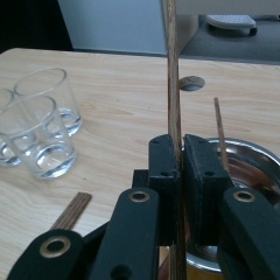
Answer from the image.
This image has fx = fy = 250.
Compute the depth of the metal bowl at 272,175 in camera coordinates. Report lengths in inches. about 9.1 inches
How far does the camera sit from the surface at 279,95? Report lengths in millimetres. about 371 millimetres
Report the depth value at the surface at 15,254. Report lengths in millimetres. about 267 millimetres
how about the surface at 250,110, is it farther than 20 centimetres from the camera yes
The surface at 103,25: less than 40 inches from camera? no
